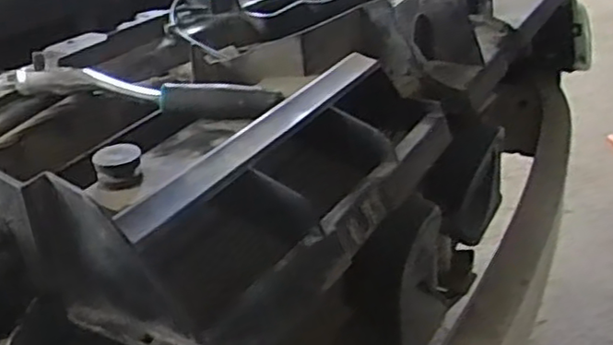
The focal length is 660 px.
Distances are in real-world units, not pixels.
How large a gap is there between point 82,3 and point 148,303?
0.55 meters

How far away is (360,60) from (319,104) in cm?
7.1

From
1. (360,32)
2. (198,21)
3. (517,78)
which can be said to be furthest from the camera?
(517,78)

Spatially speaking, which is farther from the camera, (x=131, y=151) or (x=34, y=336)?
(x=131, y=151)

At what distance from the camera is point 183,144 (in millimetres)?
344

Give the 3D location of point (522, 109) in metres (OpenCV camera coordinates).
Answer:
(0.333, -0.098, 1.033)

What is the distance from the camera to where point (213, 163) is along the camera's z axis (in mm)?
292

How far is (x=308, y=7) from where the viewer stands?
55.2 centimetres

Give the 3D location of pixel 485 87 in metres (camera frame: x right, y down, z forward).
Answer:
(0.126, -0.060, 0.469)

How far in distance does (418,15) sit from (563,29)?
0.65 metres

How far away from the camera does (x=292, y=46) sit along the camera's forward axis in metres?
0.42

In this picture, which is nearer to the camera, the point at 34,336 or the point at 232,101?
the point at 34,336

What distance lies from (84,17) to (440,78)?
426 millimetres

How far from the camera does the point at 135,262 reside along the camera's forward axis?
0.773 ft

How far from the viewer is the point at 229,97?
0.36 m

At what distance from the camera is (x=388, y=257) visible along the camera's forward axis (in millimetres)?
379

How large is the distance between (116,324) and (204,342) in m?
0.04

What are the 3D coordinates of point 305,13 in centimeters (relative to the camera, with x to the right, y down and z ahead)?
(-0.1, -13.2, 54.8)

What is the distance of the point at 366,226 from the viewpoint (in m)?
0.33

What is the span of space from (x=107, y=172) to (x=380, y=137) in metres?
0.14

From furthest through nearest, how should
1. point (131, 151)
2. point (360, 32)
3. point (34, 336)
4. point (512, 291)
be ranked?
point (512, 291), point (360, 32), point (131, 151), point (34, 336)

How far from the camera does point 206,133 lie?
0.35 metres

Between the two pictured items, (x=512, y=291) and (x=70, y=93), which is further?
(x=512, y=291)
